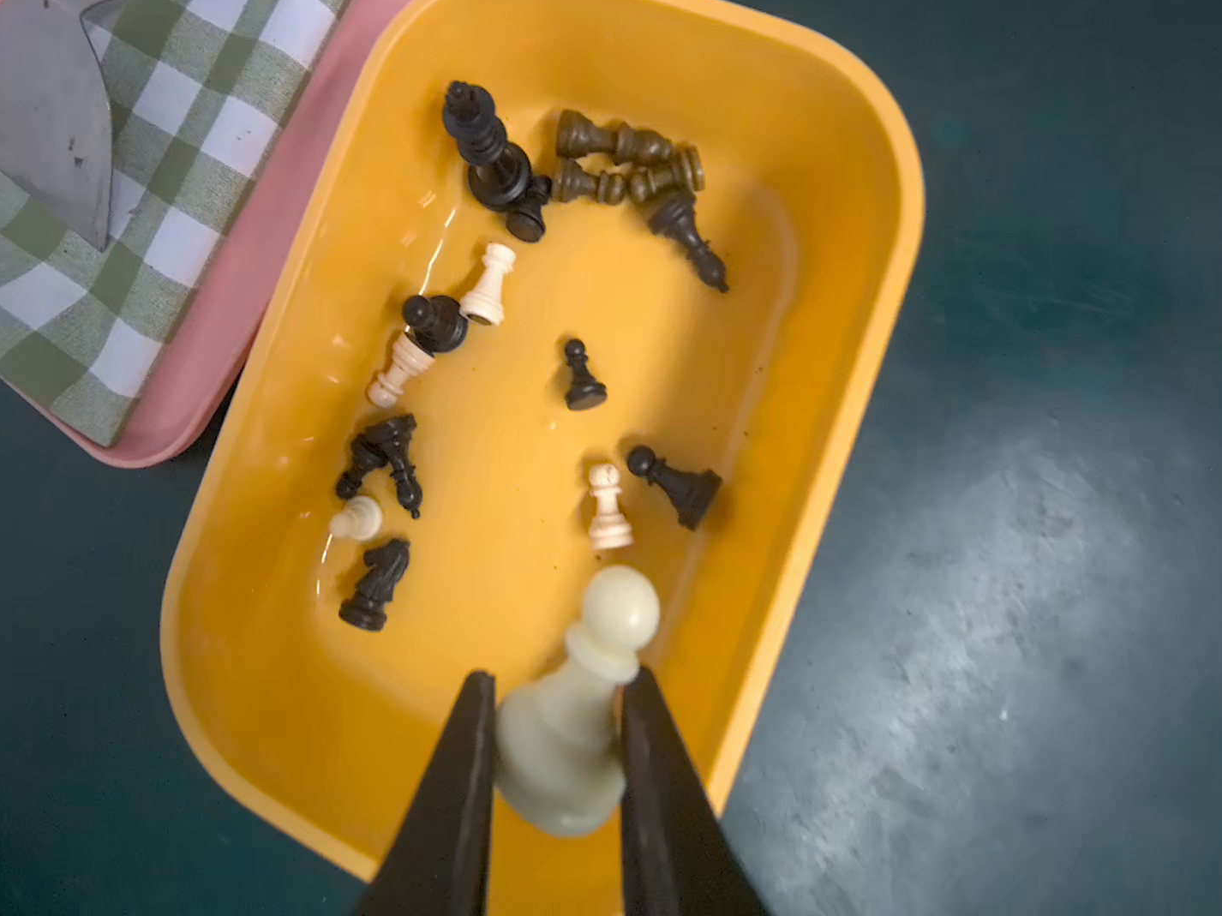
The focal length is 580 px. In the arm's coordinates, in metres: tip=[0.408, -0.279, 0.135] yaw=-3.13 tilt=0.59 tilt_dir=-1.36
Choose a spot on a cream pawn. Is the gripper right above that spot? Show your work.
Cream pawn: pixel (562, 742)
Where the gripper would land: (553, 713)
Error right in the image: about 0.003 m
Error up in the image: about 0.000 m
Image right, in the arm's axes = (cos(yaw), sin(yaw)) = (cos(-3.13), sin(-3.13)) = (-1.000, -0.012)
Image up, in the arm's axes = (-sin(yaw), cos(yaw)) = (0.012, -1.000)
Move = error right * image right + error up * image up = 0.003 * (-1.000, -0.012) + 0.000 * (0.012, -1.000) = (-0.003, 0.000) m
New position = tip + move = (0.408, -0.279) + (-0.003, 0.000) = (0.405, -0.279) m
Length of the move = sqrt((-0.003)^2 + 0.000^2) = 0.003 m
Lined up (within 0.02 m)? 0.003 < 0.02, so yes
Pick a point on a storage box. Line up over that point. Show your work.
Storage box: pixel (886, 156)
Where the gripper would land: (553, 713)
Error right in the image: about 0.083 m
Error up in the image: about 0.113 m
Image right, in the arm's axes = (cos(yaw), sin(yaw)) = (cos(-3.13), sin(-3.13)) = (-1.000, -0.012)
Image up, in the arm's axes = (-sin(yaw), cos(yaw)) = (0.012, -1.000)
Move = error right * image right + error up * image up = 0.083 * (-1.000, -0.012) + 0.113 * (0.012, -1.000) = (-0.082, -0.114) m
New position = tip + move = (0.408, -0.279) + (-0.082, -0.114) = (0.326, -0.393) m
Length of the move = sqrt((-0.082)^2 + (-0.114)^2) = 0.140 m
Lined up already (within 0.02 m)? 0.140 >= 0.02, so no
